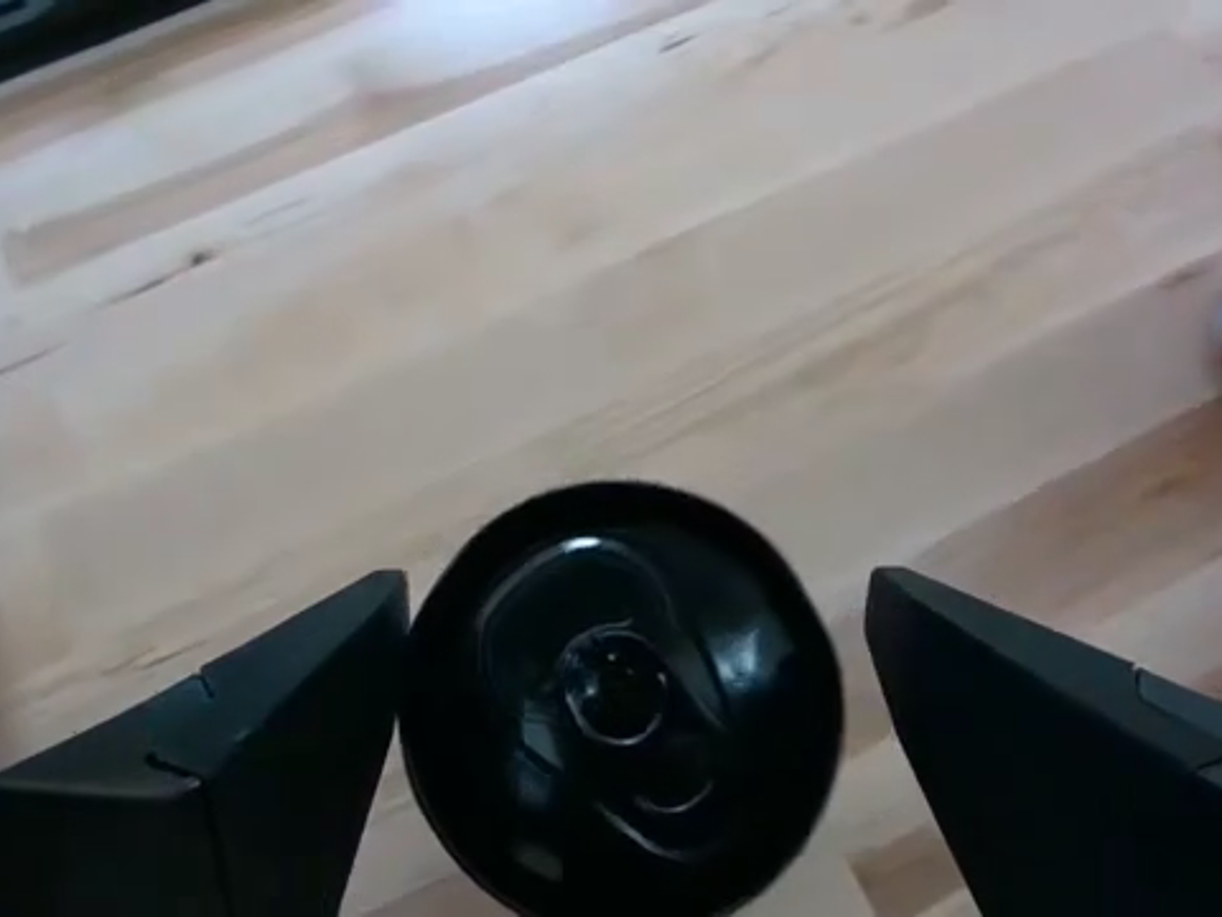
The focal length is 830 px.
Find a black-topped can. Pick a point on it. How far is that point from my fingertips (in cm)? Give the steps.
Where the fingertips would meet: at (647, 609), depth ≈ 11.0 cm
Black-topped can: at (622, 694), depth ≈ 8.9 cm
Forward = object depth − fingertip depth = 8.9 − 11.0 = -2.1 cm
Right of the fingertips ≈ -0.5 cm
Down from the fingertips ≈ 0.6 cm
Straight-line distance = √(forward² + right² + down²) = √((-2.1)² + (-0.5)² + 0.6²) = 2.2 cm
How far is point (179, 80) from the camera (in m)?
0.321
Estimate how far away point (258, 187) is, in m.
0.306
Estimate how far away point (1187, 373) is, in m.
0.276
